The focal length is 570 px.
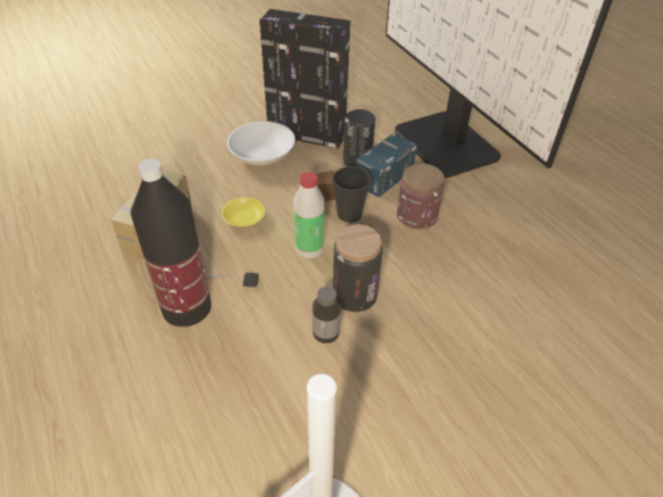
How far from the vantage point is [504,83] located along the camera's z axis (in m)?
1.102

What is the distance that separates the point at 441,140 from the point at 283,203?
0.416 m

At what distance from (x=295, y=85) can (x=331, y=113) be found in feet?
0.325

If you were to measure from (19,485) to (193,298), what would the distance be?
0.356 meters

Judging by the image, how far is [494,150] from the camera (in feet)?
4.330

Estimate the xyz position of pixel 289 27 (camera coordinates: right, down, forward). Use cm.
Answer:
(-8.6, -44.7, 116.0)

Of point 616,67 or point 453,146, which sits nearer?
point 453,146

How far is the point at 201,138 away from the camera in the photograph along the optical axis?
135.7 cm

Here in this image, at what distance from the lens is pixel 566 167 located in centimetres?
129.5

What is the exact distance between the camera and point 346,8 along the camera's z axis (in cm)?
187.3

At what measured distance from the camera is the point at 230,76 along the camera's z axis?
5.119 ft

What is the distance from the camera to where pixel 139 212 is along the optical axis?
0.802m

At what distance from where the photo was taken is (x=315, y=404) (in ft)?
1.602

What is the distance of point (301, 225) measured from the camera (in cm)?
103.2

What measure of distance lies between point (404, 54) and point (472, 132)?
425mm

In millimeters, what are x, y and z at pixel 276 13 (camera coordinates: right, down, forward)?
(-114, -490, 1190)

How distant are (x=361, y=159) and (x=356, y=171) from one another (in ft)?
0.201

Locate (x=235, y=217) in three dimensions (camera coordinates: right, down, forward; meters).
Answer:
(-0.195, -0.063, 1.158)

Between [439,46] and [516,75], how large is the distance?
0.799 feet
